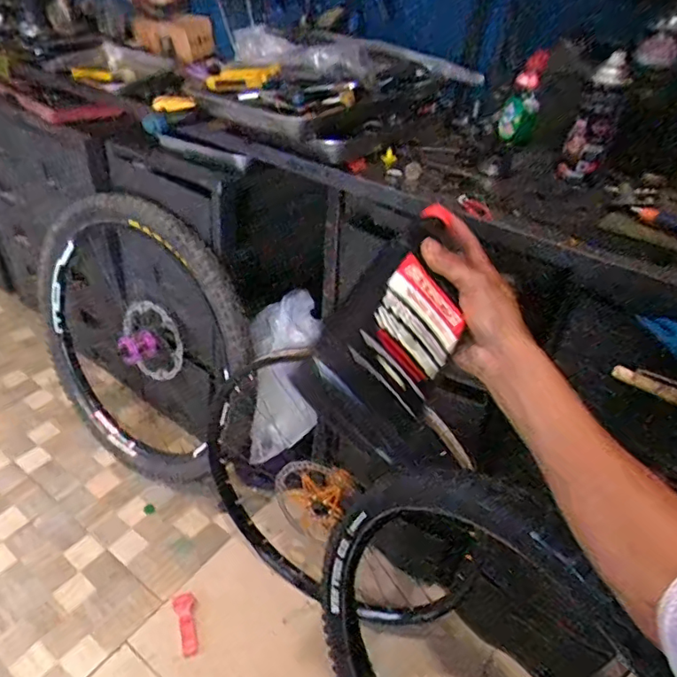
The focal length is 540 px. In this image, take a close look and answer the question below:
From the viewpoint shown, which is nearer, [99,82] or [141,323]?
[99,82]

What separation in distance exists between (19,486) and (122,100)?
983 mm

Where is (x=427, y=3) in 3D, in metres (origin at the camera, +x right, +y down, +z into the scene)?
(0.177, -0.665, 1.076)

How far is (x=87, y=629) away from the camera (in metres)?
1.124

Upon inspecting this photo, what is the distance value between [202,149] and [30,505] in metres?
0.979

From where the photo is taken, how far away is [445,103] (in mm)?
974

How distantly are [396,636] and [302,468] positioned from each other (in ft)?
1.342

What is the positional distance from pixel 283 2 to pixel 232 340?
0.750m

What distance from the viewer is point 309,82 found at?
0.841 meters

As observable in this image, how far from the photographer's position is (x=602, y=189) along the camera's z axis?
0.878 meters

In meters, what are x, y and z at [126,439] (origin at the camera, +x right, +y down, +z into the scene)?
(-0.560, 0.265, 1.429)

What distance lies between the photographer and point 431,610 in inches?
44.80

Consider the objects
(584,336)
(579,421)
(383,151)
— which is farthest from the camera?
(383,151)

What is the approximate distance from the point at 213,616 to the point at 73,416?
72.4 centimetres

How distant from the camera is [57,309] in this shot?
140.7cm

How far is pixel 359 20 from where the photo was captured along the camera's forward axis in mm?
1077

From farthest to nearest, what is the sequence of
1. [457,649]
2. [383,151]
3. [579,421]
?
[457,649], [383,151], [579,421]

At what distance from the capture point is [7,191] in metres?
1.786

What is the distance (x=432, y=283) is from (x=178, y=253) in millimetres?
759

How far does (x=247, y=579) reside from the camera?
4.005ft

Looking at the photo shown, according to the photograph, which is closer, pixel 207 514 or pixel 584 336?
pixel 584 336

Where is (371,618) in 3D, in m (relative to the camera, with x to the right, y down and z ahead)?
(0.069, 0.583, 1.125)

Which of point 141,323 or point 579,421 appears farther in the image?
point 141,323
